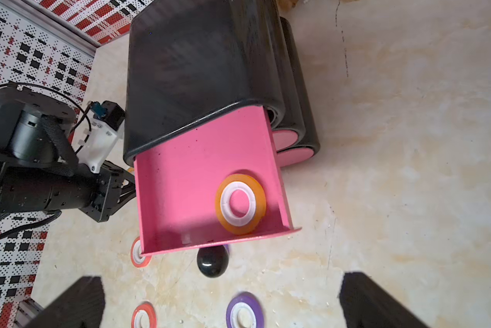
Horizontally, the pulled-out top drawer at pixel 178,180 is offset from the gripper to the left.
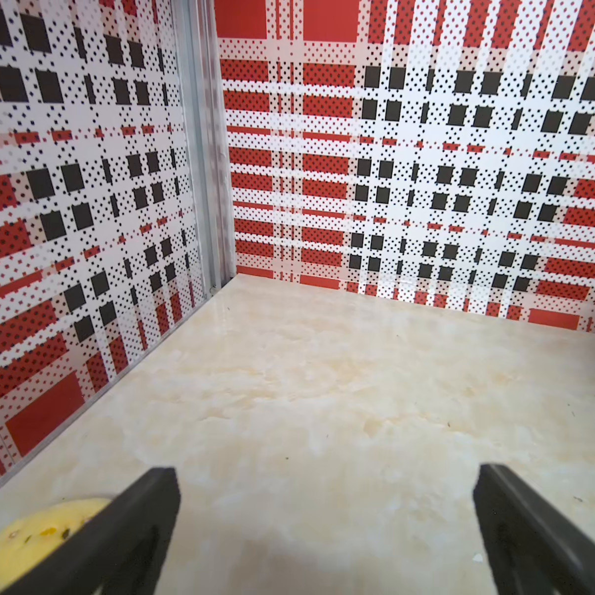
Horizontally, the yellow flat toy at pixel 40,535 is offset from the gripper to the left.
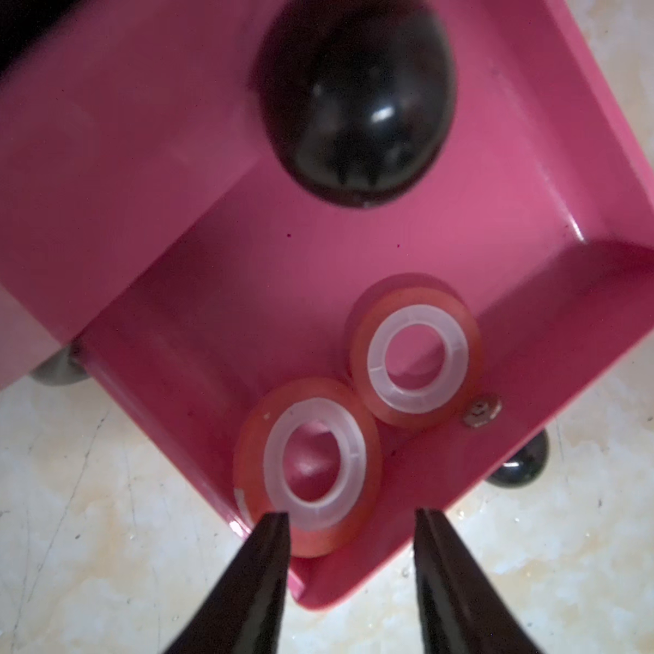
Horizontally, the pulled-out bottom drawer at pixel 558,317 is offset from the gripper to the right.
